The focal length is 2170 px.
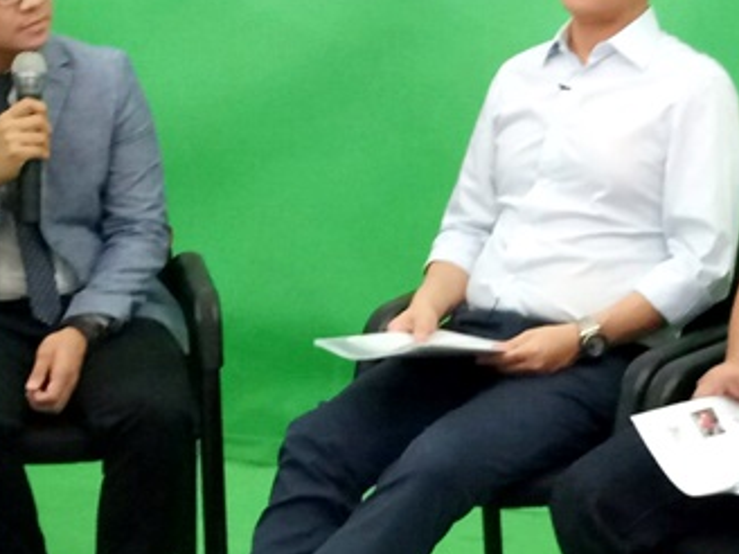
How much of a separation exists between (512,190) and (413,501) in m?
0.73

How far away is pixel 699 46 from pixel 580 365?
3.70 ft

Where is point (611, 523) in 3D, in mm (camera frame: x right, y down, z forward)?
(326, 333, 2912)

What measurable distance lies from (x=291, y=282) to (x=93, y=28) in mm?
675

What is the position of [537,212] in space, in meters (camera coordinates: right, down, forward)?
(0.27, -0.10, 3.50)

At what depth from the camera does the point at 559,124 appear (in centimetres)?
348

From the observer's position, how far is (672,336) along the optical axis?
3.36 metres

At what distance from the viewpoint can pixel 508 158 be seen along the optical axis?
3.58 m

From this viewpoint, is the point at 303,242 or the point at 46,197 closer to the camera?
the point at 46,197

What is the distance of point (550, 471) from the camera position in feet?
10.3

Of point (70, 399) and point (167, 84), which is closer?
point (70, 399)

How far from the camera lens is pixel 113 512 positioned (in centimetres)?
339

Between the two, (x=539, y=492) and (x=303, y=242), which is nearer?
(x=539, y=492)

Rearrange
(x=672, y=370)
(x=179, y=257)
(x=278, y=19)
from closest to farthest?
(x=672, y=370), (x=179, y=257), (x=278, y=19)

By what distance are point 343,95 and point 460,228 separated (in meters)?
0.91

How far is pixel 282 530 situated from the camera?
3198 mm

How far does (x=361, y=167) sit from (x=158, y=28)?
1.69 feet

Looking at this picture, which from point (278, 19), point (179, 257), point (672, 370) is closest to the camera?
point (672, 370)

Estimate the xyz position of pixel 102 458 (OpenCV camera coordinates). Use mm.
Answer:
(-416, 283, 3424)

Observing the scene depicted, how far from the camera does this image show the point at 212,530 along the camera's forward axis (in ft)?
11.5

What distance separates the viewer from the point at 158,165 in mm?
3703

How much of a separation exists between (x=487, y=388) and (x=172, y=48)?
1557mm

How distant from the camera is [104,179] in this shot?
365 cm
